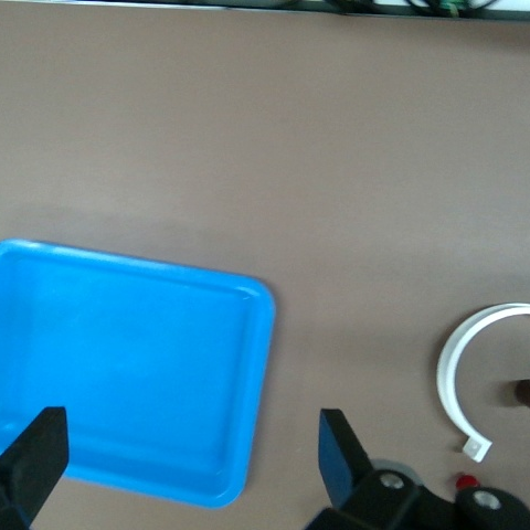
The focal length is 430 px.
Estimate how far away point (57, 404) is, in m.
0.52
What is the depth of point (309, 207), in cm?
47.7
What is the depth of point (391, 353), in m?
0.48
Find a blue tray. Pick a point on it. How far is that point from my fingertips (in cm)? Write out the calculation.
Where the fingertips would meet: at (193, 431), depth ≈ 16.4 cm
Blue tray: at (151, 348), depth ≈ 50.3 cm
Forward = object depth - fingertip depth = 50.3 - 16.4 = 33.9 cm
Right of the fingertips ≈ -7.0 cm
Down from the fingertips ≈ 3.0 cm
Straight-line distance = √(forward² + right² + down²) = √(33.9² + (-7.0)² + 3.0²) = 34.7 cm
